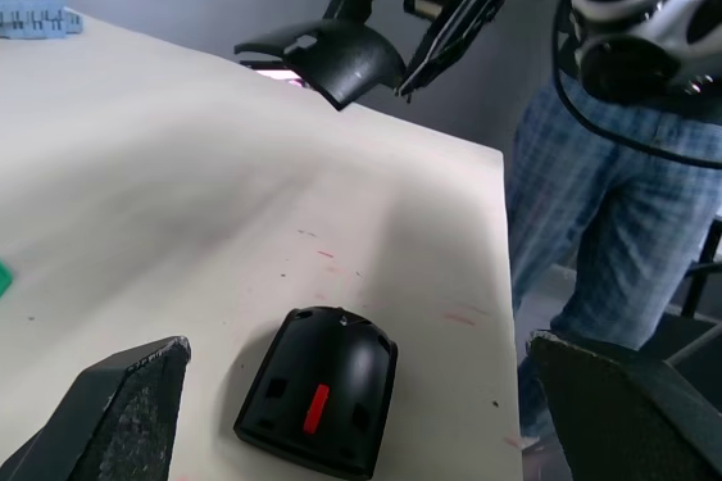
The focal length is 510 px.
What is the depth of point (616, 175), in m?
0.787
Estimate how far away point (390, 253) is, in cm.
36.8
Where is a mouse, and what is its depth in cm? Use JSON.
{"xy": [318, 399], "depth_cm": 19.8}
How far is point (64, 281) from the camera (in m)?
0.260
